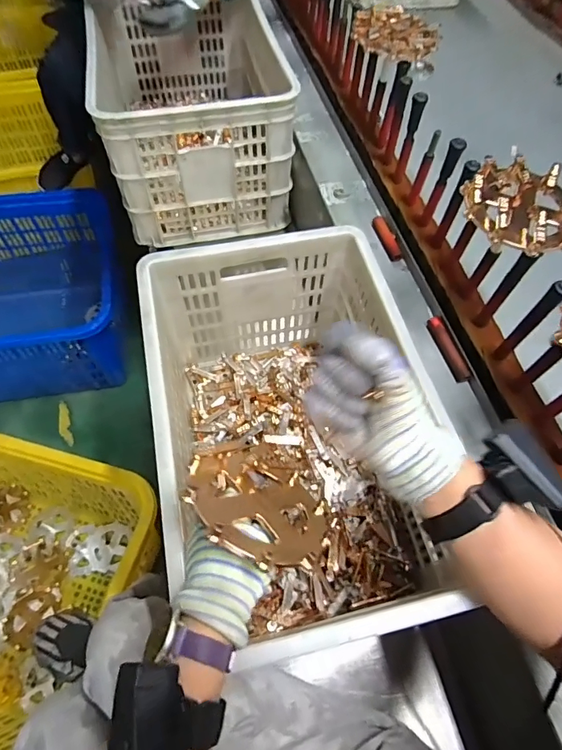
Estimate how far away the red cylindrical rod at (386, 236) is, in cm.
69.5
